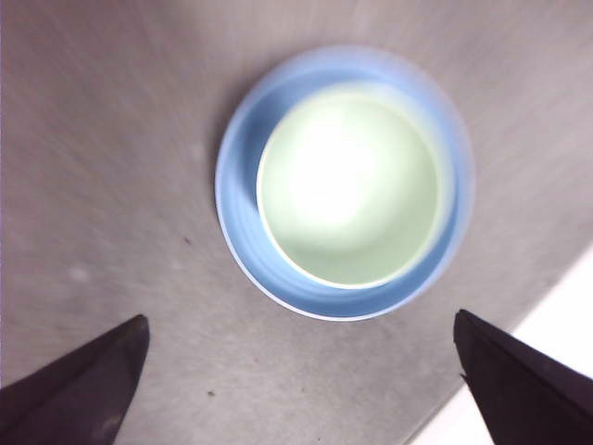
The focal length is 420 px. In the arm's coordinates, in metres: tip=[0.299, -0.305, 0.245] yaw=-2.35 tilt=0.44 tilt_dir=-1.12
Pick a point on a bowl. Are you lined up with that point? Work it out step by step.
Bowl: pixel (347, 190)
Spot straight below the gripper: (264, 275)
Error right in the picture ≈ 0.068 m
Error up in the picture ≈ 0.068 m
Picture right, in the arm's axes = (cos(yaw), sin(yaw)) = (cos(-2.35), sin(-2.35)) = (-0.703, -0.711)
Picture up, in the arm's axes = (-sin(yaw), cos(yaw)) = (0.711, -0.703)
Move = error right × picture right + error up × picture up = 0.068 × (-0.703, -0.711) + 0.068 × (0.711, -0.703) = (0.001, -0.096) m
Target = tip + move = (0.299, -0.305) + (0.001, -0.096) = (0.300, -0.401) m
Length of the move = √(0.001² + (-0.096)²) = 0.096 m
Lined up (within 0.02 m)? 0.096 ≥ 0.02, so no
